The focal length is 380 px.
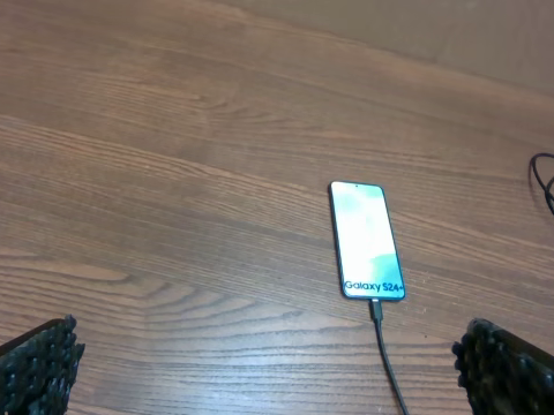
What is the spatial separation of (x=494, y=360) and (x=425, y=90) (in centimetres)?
67.7

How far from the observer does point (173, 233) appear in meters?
0.41

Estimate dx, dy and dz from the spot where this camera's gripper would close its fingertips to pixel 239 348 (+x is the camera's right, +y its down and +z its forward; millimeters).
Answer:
(-31, 104, 269)

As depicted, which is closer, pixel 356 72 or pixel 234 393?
pixel 234 393

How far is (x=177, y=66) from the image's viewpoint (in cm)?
55.7

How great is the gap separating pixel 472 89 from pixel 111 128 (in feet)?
2.09

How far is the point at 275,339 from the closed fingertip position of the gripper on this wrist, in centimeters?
30.0

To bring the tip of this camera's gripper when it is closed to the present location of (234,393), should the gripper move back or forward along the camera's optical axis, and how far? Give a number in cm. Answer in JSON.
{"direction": "forward", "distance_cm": 24.7}

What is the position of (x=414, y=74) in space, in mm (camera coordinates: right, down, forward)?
(250, -243, 697)

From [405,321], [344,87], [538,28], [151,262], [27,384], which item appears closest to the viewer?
[27,384]

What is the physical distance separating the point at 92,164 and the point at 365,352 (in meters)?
0.37

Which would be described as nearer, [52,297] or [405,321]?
[52,297]

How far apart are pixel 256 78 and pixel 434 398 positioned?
48.2 centimetres

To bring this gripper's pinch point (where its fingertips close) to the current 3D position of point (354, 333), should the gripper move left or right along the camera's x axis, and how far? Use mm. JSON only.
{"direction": "right", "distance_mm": 88}

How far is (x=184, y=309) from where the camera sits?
37.1 centimetres

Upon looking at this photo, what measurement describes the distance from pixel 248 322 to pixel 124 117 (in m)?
0.31

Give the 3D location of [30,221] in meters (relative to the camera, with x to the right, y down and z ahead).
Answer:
(-0.259, 0.015, 0.377)

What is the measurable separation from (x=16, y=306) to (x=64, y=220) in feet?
0.31

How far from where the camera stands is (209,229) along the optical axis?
424mm

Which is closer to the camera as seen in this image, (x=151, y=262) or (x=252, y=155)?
(x=151, y=262)

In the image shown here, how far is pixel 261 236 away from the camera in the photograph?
43.6 cm

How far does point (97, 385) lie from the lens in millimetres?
318

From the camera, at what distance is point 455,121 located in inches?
25.52

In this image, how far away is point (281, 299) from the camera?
402 millimetres

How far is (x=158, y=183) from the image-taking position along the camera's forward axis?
44.0cm

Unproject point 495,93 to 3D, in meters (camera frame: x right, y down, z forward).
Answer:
(0.411, -0.214, 0.725)

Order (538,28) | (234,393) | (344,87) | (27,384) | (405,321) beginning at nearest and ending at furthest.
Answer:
(27,384), (234,393), (405,321), (344,87), (538,28)
